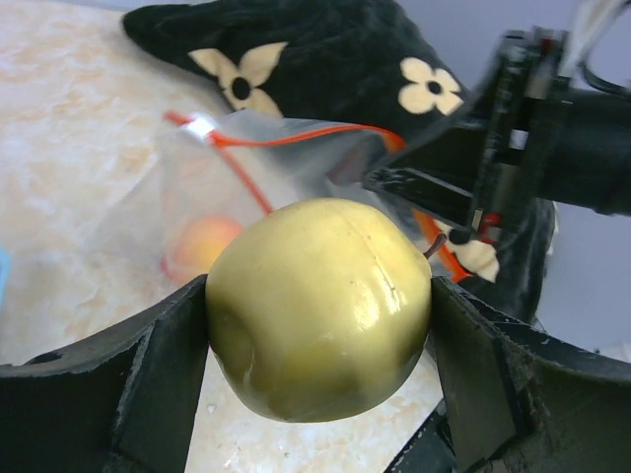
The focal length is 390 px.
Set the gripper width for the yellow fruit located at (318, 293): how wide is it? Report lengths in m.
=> 0.072 meters
